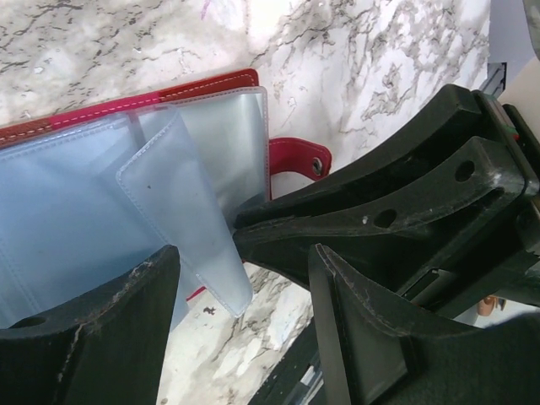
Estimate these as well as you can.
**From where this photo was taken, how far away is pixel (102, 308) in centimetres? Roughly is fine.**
Approximately 8 centimetres

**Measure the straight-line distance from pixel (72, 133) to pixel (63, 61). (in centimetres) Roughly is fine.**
Approximately 3 centimetres

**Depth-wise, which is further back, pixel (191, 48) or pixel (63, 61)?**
Pixel (191, 48)

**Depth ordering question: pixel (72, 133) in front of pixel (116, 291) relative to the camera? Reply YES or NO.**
NO

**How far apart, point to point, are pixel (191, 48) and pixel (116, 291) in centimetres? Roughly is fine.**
Approximately 12 centimetres

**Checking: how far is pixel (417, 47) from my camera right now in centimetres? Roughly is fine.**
Approximately 34 centimetres

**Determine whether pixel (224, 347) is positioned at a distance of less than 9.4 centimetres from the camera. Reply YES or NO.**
NO

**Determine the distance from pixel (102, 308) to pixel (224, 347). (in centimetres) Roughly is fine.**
Approximately 16 centimetres

